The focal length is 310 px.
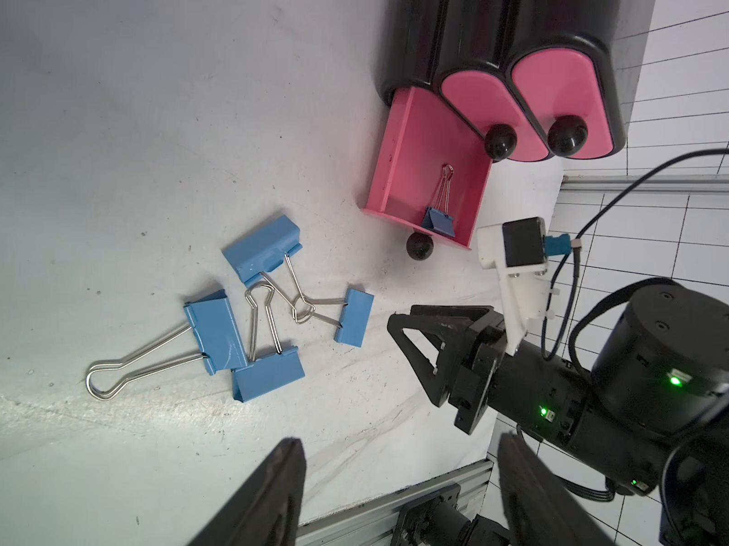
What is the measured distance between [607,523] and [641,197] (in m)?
0.693

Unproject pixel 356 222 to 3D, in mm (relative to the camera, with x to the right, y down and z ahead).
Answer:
(-6, -46, 305)

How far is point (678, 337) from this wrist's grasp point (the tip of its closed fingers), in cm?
16.9

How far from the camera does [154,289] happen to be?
0.199 meters

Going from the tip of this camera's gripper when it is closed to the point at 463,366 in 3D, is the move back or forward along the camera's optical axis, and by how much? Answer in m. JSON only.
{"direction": "forward", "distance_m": 0.129}

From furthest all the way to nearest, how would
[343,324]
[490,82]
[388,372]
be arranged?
1. [388,372]
2. [343,324]
3. [490,82]

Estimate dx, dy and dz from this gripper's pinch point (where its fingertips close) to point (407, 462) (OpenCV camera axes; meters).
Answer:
(0.058, 0.220, 0.367)

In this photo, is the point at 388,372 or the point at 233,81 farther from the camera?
the point at 388,372

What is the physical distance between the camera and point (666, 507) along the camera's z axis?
154 millimetres

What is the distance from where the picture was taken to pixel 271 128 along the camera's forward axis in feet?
0.756

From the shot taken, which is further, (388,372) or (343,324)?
(388,372)

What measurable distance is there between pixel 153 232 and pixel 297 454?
0.535ft

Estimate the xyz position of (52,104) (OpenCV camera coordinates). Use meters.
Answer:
(-0.146, -0.074, 0.158)

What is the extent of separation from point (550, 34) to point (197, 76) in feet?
0.721

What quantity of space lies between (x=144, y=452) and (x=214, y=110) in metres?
0.212

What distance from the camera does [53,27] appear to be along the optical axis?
154 mm

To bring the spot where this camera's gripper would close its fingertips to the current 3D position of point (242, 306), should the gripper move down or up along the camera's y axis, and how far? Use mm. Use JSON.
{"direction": "up", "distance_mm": 27}

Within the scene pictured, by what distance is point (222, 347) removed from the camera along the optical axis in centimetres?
22.1

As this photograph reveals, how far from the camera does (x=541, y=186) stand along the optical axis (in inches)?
27.33

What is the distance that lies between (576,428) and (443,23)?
0.304 meters

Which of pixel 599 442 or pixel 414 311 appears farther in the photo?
pixel 414 311

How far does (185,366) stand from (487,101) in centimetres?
30.3

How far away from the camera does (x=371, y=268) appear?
331 mm

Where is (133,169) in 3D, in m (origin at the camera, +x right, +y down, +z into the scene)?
(-0.128, -0.054, 0.182)

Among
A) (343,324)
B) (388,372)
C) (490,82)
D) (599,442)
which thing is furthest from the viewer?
(388,372)

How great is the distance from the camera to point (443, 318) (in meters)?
0.250

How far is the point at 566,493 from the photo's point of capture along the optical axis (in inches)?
2.54
